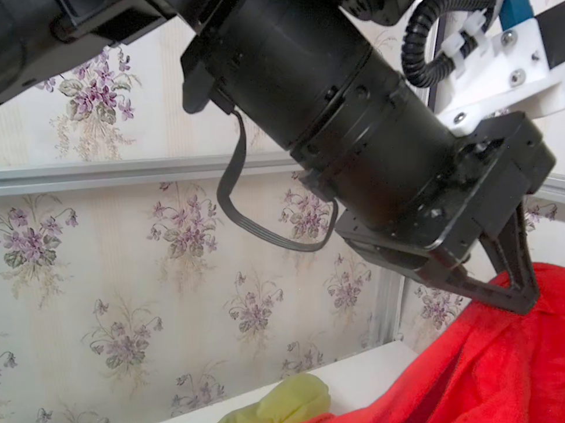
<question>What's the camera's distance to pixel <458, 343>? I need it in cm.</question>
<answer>20.3 cm</answer>
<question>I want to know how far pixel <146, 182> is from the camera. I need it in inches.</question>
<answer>21.8 in</answer>
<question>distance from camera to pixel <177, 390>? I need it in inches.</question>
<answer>27.4 in</answer>
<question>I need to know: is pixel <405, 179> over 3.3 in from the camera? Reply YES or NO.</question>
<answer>YES</answer>
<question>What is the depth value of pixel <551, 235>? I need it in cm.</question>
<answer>62.4 cm</answer>
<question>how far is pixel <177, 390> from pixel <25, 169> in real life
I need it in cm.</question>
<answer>43.1 cm</answer>
